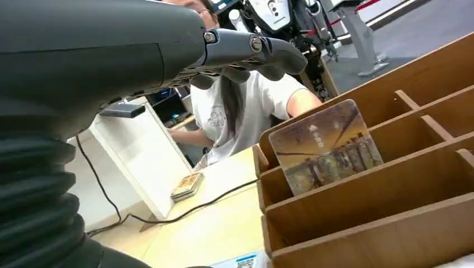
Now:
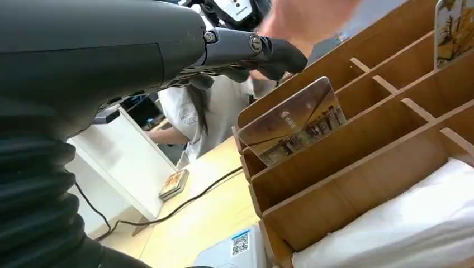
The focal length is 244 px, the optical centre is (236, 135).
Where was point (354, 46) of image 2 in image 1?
[403, 76]
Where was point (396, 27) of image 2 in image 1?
[458, 60]
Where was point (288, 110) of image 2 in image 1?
moved
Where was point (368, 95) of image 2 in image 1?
[413, 135]
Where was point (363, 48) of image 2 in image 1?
[413, 81]
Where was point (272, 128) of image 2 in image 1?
moved
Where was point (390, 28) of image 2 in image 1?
[450, 61]
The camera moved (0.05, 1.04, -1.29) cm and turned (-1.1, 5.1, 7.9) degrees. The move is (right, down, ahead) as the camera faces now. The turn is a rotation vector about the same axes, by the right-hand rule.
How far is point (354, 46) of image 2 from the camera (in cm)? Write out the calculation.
Match in image 1: (403, 76)
Lens distortion: small
Without the rotation = (403, 76) rotated by (1.1, -5.1, -7.9) degrees = (364, 54)
Parallax in x = 364 − 354 = 10 px
Pixels from centre = 364 − 236 = 128 px
Depth = (focal length × move right − pixels from centre × move ahead) ÷ parallax = (244 × 0.05 − 128 × (-1.29)) ÷ 10 = (12.2 − (-165.12)) ÷ 10 = 177.32 ÷ 10 = 17.7 cm
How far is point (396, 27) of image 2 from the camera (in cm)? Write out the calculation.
Match in image 1: (458, 60)
Lens distortion: small
Without the rotation = (458, 60) rotated by (1.1, -5.1, -7.9) degrees = (411, 34)
Parallax in x = 411 − 396 = 15 px
Pixels from centre = 411 − 236 = 175 px
Depth = (focal length × move right − pixels from centre × move ahead) ÷ parallax = (244 × 0.05 − 175 × (-1.29)) ÷ 15 = (12.2 − (-225.75)) ÷ 15 = 237.95 ÷ 15 = 15.9 cm
